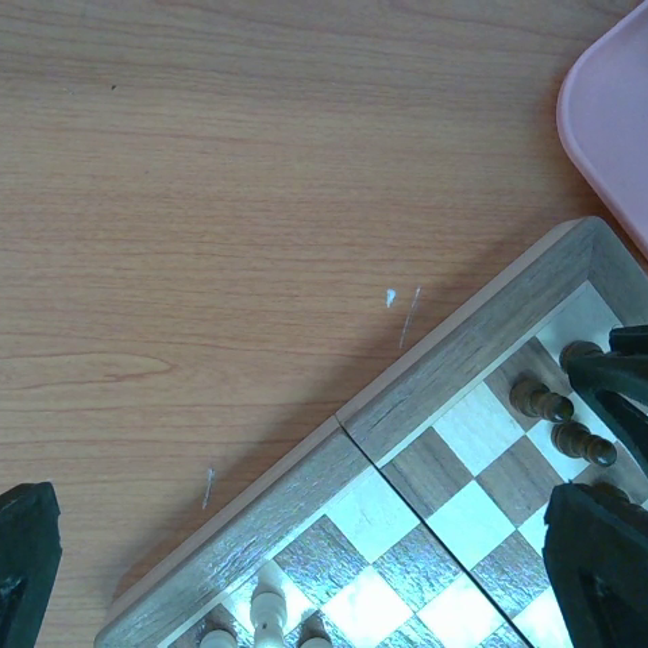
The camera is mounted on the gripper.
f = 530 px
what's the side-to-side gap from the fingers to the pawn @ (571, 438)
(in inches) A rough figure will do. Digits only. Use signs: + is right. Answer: 4
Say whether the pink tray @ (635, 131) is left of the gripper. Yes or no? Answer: No.
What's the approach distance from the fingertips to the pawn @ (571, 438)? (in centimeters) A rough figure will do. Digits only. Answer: 10
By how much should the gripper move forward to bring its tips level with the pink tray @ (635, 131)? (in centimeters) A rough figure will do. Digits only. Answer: 19
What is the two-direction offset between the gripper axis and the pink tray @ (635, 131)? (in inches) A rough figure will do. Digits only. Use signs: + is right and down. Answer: [6, -2]
